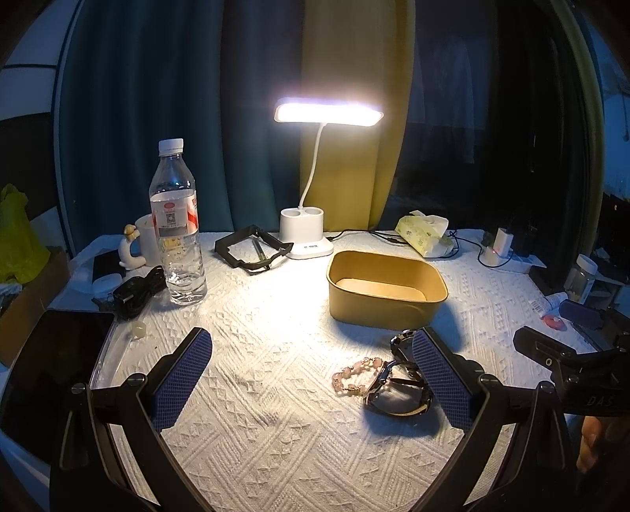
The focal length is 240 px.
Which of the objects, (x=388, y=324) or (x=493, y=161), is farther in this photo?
(x=493, y=161)

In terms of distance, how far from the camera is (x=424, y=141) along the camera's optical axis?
1.872ft

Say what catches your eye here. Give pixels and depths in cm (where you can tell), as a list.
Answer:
- water bottle [177, 232]
- table [276, 453]: 15.0 cm
- pink bead bracelet [356, 376]

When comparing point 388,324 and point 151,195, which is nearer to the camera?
point 151,195

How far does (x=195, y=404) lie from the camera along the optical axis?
0.596 feet

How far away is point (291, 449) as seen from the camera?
15.6 cm

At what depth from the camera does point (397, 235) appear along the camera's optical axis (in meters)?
0.578

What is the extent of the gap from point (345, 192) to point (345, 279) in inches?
9.19

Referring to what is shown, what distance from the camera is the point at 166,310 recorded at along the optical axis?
0.958ft

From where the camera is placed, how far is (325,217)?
0.562m

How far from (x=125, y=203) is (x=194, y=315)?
0.380 metres

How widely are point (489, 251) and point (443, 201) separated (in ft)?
0.794

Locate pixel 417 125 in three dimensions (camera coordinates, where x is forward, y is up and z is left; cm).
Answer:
(54.7, 36.2, -29.0)

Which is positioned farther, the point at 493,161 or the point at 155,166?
the point at 493,161

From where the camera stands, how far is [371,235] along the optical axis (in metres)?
0.575

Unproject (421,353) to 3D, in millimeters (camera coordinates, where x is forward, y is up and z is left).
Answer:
(92, -42, -48)

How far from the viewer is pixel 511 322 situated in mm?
289

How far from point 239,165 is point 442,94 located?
0.609 m
